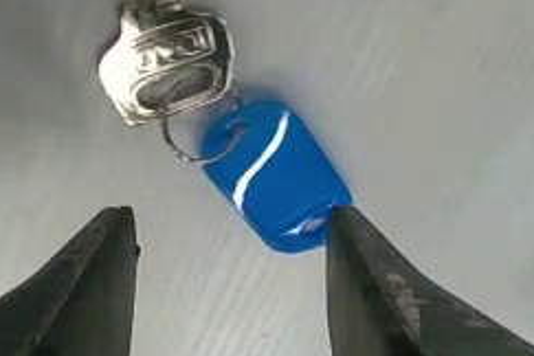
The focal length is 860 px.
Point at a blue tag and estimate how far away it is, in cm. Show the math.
Pixel: (277, 176)
Edge pixels: (237, 208), (315, 144)
Span in pixels = sqrt((315 - 237)^2 + (208 - 144)^2) = 101 px
Real span ≈ 2.1 cm
Depth = focal length * real span / span in pixels = 860 * 2.1 / 101 = 17.9 cm
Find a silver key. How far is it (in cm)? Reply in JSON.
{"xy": [170, 62], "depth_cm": 15.6}
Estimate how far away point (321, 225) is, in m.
0.19
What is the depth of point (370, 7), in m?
0.17
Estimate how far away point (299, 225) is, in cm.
18.7
